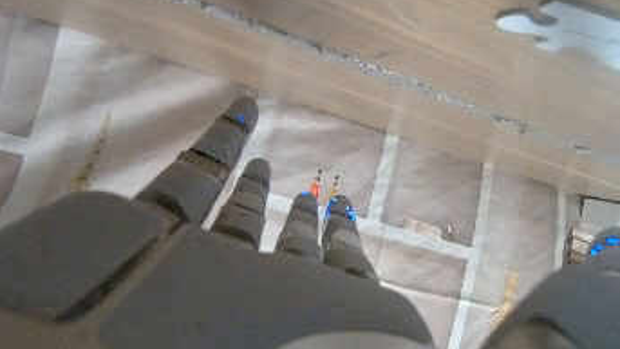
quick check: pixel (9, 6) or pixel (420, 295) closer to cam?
pixel (9, 6)
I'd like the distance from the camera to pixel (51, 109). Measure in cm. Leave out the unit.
45.7
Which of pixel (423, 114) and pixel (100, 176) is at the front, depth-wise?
pixel (423, 114)
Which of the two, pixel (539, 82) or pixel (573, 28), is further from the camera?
pixel (539, 82)
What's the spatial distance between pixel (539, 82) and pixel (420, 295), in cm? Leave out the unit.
42.4
